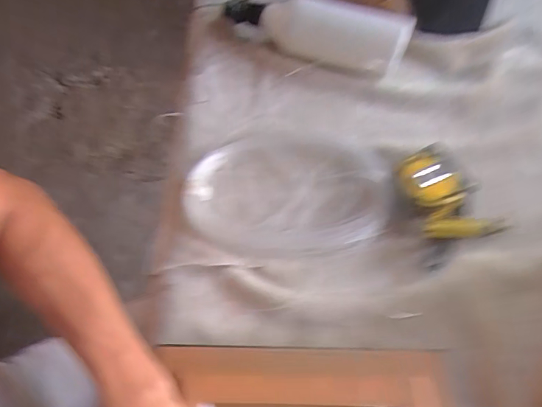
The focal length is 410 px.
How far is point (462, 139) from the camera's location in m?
0.495

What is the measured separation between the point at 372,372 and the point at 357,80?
0.342 meters

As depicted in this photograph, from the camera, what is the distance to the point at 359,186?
44.8 centimetres

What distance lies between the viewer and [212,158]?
0.463 metres

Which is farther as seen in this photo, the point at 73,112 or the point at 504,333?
the point at 73,112

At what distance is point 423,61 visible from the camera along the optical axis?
1.789 feet

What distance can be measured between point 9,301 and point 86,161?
1.691 ft

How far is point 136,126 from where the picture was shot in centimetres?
150.0

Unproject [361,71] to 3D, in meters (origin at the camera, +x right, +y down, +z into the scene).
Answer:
(0.109, -0.164, 0.530)

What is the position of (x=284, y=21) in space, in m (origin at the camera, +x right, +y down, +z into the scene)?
(0.015, -0.231, 0.532)

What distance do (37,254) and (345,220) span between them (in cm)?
29.0

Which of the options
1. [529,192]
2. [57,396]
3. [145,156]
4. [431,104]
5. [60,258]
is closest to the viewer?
[60,258]

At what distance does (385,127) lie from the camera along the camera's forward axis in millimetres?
504

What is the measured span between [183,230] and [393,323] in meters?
0.223

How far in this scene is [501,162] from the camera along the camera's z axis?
484 mm

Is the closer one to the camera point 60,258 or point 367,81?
point 60,258

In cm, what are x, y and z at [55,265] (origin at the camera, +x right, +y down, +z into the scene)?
(-17.8, 5.1, 31.8)

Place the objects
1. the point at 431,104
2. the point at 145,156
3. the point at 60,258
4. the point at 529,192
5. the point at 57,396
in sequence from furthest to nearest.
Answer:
the point at 145,156
the point at 431,104
the point at 529,192
the point at 57,396
the point at 60,258

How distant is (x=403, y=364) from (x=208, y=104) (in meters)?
0.358

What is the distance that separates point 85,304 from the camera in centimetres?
31.4

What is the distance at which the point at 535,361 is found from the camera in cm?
38.3

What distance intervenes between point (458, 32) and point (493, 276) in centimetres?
31.8

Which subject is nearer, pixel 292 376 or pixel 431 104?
pixel 292 376
